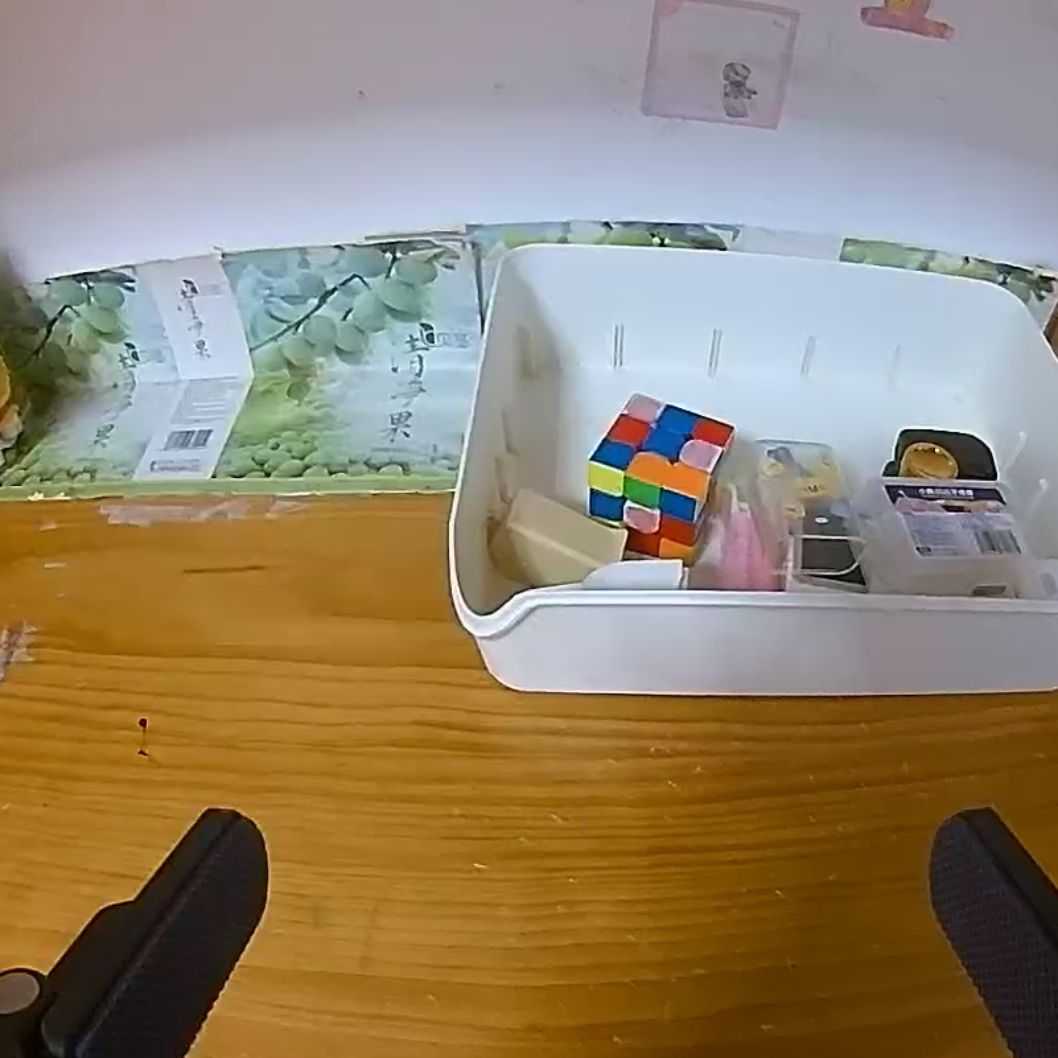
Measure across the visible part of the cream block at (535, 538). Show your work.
Actual span ≈ 4.9 cm
Opposite edges: (498, 521), (598, 568)
Span in the image = √((598 − 498)² + (568 − 521)²) = 110 px
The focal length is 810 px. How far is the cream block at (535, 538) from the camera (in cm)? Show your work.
Depth = focal length × actual span / span in the image = 810 × 4.9 / 110 = 36.1 cm
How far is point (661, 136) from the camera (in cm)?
37.5
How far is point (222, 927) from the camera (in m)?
0.089
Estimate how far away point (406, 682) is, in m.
0.363
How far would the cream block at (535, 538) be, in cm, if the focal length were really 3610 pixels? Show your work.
Depth = focal length × actual span / span in the image = 3610 × 4.9 / 110 = 160.8 cm
